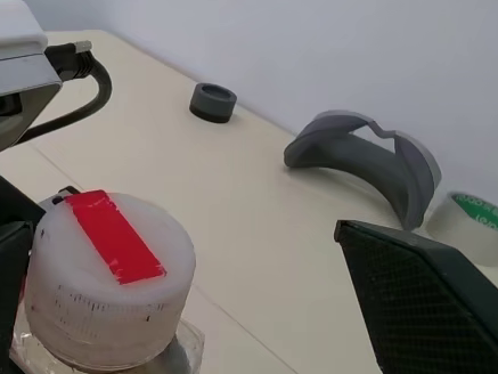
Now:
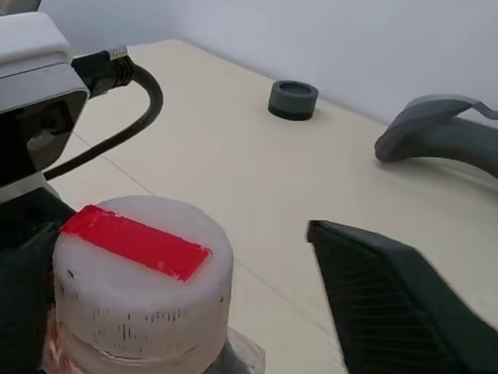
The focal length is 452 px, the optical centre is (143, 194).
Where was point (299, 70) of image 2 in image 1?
[219, 75]
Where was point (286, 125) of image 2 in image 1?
[206, 127]
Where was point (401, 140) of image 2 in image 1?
[307, 149]
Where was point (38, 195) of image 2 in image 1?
out of view
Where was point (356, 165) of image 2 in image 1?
[266, 170]
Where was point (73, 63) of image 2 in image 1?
moved
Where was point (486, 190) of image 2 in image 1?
[371, 201]
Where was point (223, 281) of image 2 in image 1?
moved
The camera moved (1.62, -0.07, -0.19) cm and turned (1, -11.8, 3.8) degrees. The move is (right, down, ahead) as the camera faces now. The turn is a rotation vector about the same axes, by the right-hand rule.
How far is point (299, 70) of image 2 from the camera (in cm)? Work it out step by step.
Same point in image 1: (219, 75)
Lens distortion: small
With the camera's turn undone = (219, 75) rotated by (-1, 11.8, -3.8) degrees = (310, 69)
Parallax in x = 310 − 299 = 11 px
Pixels from centre = 310 − 143 = 167 px
Depth = (focal length × move right − pixels from centre × move ahead) ÷ parallax = (452 × 1.62 − 167 × (-0.19)) ÷ 11 = (732.24 − (-31.73)) ÷ 11 = 763.97 ÷ 11 = 69.5 cm
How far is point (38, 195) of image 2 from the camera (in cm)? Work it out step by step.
Same point in image 1: out of view, so can't triangulate
Depth by eye ≈ 16.5 cm
